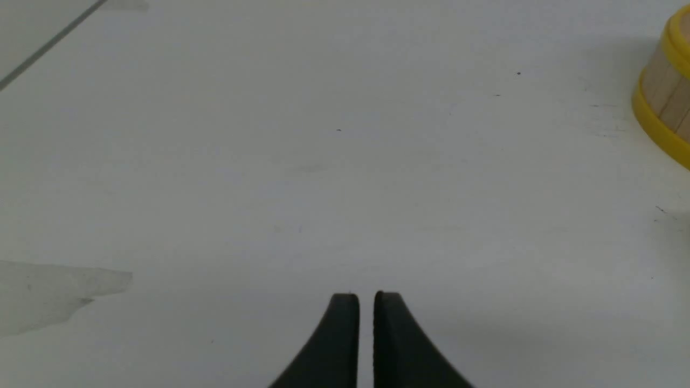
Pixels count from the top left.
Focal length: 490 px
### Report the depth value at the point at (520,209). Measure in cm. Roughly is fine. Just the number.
31

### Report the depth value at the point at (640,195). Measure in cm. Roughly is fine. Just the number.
32

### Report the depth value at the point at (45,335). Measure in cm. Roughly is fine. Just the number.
23

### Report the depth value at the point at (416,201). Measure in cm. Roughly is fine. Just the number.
31

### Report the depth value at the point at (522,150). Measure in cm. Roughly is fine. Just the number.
35

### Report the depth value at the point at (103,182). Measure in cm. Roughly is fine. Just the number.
31

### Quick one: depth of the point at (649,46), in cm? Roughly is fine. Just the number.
49

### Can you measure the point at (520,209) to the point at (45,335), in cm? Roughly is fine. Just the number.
27

